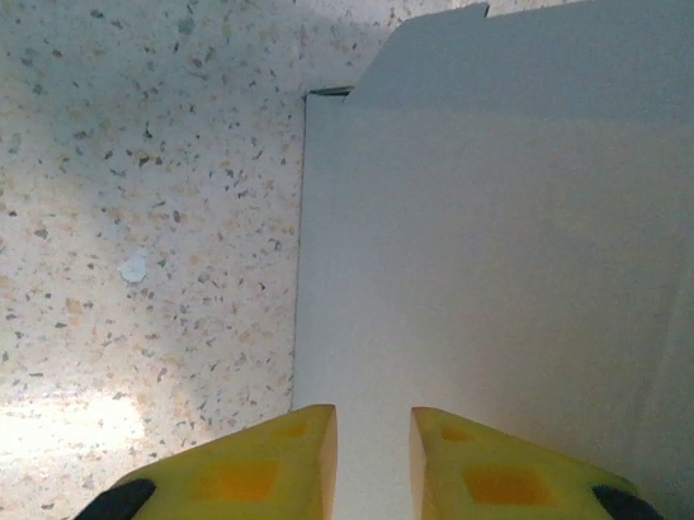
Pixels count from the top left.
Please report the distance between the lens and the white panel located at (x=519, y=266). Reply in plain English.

Its depth is about 76 millimeters.

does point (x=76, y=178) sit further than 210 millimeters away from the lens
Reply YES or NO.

NO

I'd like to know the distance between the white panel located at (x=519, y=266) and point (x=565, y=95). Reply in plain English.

Roughly 26 millimeters.

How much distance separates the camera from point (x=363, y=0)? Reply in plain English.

Estimated at 167 millimeters.

